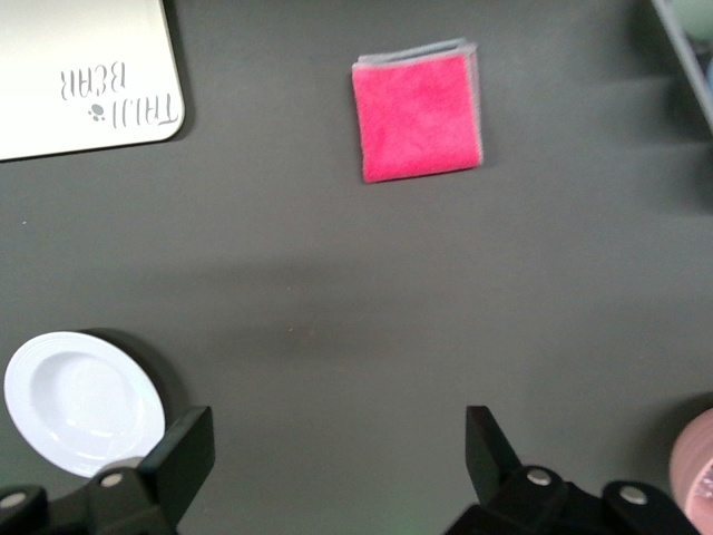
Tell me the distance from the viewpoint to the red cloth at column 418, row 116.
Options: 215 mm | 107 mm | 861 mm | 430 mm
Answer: 430 mm
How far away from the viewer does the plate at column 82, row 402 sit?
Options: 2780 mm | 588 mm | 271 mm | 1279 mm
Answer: 588 mm
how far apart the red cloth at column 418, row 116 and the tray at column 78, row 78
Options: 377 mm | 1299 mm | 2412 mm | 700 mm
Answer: 377 mm
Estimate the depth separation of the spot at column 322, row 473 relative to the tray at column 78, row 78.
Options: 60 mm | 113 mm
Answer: 113 mm
